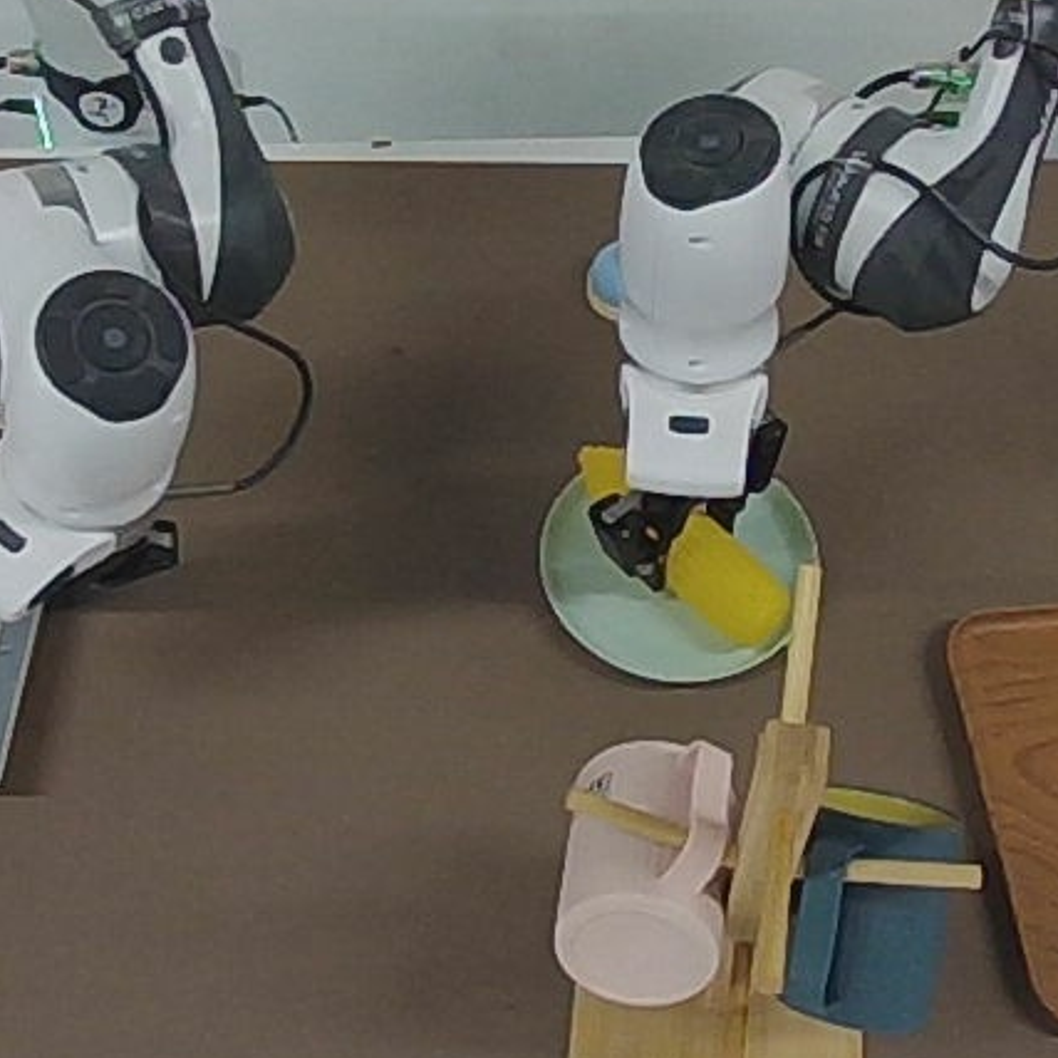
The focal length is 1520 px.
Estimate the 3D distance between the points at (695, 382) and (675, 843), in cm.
25.0
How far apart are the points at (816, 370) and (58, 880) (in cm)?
61.7
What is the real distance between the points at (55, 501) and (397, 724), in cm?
28.0
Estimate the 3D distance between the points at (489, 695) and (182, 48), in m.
0.430
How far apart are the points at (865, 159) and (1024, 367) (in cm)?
42.0
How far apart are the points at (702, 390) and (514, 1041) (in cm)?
37.5
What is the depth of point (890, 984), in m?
0.687
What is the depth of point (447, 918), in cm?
88.3
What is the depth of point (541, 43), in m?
1.932
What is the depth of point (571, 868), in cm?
70.3
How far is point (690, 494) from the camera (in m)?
0.817
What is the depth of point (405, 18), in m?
1.882
